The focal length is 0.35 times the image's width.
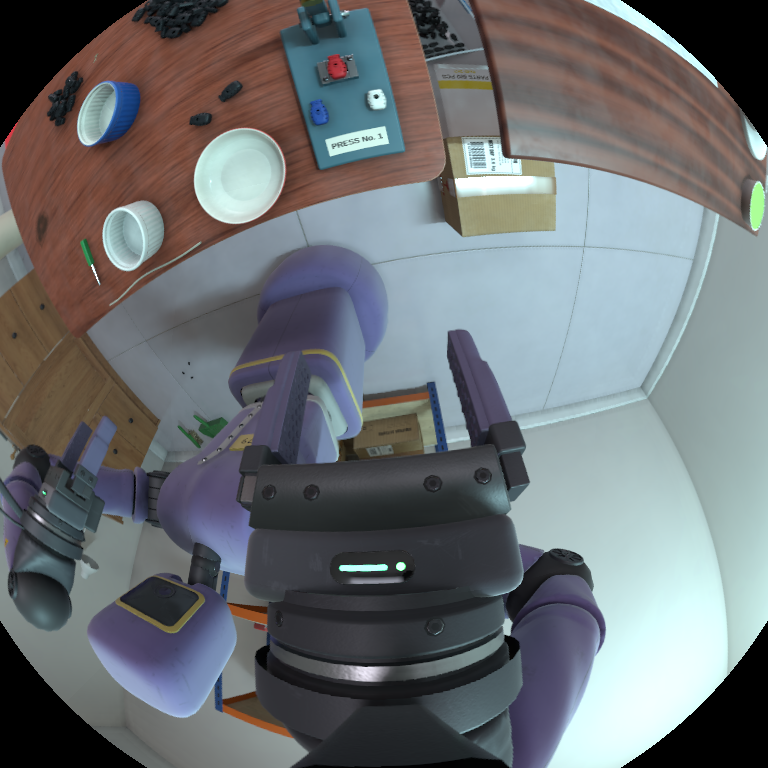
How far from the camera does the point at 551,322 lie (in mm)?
999

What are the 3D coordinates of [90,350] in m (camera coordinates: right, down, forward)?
(-1.743, -0.199, 0.923)

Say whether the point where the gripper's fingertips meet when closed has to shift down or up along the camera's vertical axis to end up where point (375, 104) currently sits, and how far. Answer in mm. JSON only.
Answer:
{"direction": "up", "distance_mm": 243}

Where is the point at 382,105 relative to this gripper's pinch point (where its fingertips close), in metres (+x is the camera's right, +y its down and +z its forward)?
(0.003, -0.242, 0.027)

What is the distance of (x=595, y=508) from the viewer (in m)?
0.966

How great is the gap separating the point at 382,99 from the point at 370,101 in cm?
1.1

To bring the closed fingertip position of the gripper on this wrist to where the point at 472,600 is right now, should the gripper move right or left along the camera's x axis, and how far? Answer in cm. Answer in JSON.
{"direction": "right", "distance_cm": 2.3}

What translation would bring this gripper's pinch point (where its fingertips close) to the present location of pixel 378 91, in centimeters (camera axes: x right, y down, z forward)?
(-0.1, -25.4, 1.6)

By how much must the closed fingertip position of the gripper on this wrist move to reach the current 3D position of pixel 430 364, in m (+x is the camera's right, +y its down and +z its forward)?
(0.206, -0.070, 1.040)

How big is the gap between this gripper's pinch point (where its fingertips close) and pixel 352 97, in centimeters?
26.1

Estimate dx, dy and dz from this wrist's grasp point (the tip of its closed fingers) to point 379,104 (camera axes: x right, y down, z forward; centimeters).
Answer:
(0.0, -24.3, 2.6)

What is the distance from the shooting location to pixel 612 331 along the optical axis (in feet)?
3.321

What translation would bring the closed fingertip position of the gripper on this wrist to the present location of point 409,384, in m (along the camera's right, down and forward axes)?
(0.122, 0.017, 1.126)

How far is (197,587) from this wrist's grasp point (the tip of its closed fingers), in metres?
0.293

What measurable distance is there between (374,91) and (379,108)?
20mm

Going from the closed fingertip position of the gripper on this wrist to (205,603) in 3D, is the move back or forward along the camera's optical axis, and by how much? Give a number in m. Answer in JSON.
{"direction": "forward", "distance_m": 0.029}

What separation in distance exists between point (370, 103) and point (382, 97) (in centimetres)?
1.3

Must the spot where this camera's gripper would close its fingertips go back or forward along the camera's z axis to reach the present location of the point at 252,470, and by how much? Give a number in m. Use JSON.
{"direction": "back", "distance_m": 0.049}

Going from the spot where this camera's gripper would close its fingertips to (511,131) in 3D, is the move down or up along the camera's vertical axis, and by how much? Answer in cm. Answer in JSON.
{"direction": "up", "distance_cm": 24.4}

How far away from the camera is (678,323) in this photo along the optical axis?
87.2 centimetres
